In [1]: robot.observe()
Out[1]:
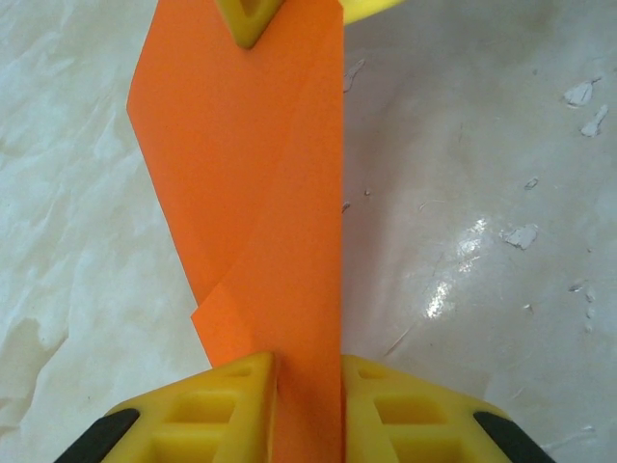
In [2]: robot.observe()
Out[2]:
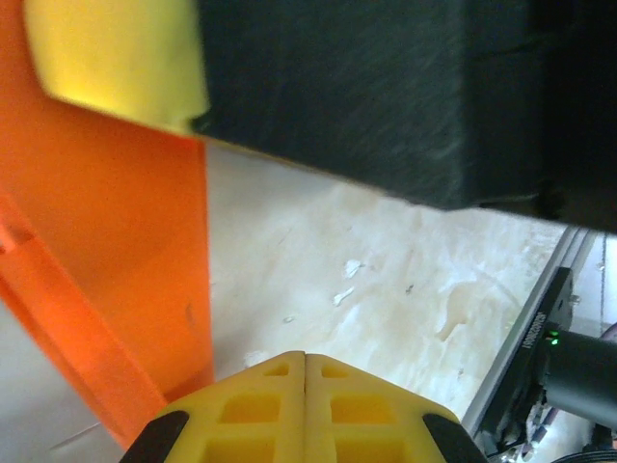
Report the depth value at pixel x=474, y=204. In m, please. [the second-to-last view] 0.110 m
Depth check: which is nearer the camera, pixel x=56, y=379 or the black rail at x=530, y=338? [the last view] pixel x=56, y=379
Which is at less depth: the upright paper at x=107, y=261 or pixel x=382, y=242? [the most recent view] the upright paper at x=107, y=261
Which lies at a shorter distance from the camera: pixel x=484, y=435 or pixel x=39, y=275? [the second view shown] pixel x=39, y=275
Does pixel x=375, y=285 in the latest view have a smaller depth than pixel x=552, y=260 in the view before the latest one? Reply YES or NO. NO
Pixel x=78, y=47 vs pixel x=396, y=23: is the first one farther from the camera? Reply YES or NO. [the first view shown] YES
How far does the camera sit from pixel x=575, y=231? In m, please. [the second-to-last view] 0.100 m
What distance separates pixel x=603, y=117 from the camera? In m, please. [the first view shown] 0.107 m
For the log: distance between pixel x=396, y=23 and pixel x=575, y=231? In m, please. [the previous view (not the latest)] 0.093 m
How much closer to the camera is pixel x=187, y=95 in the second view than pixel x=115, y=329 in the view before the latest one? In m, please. 0.091 m
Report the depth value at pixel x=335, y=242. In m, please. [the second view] 0.127 m
